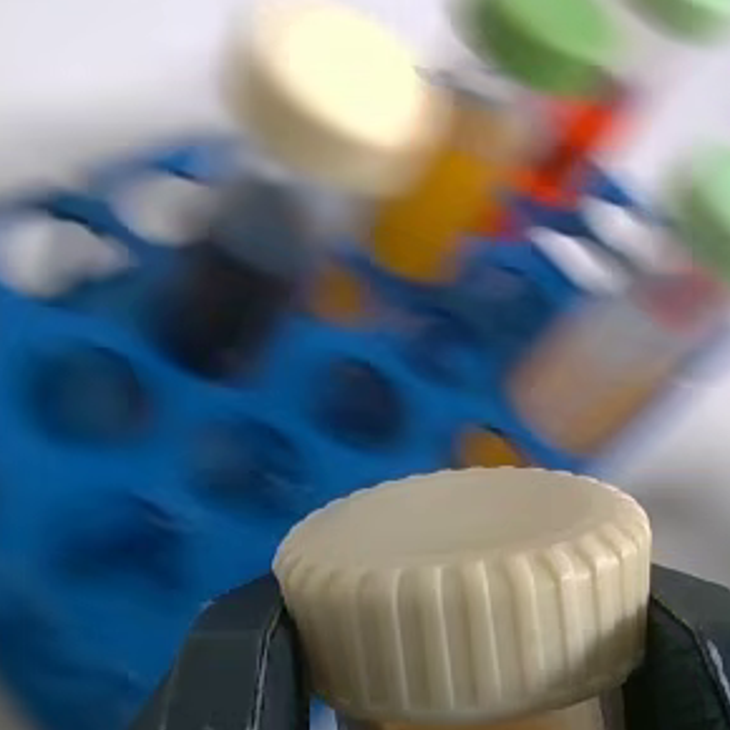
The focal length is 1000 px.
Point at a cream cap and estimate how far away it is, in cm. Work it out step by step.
Pixel: (328, 91)
Opposite edges: (231, 43), (432, 143)
Size in pixels = sqrt((432 - 231)^2 + (143 - 43)^2) = 225 px
Physical size ≈ 3.8 cm
Depth = focal length * physical size / size in pixels = 1000 * 3.8 / 225 = 16.9 cm
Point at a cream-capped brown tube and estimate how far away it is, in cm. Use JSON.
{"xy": [466, 602], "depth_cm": 8.1}
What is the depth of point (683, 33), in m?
0.26
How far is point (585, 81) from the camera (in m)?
0.21
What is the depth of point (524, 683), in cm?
8.3
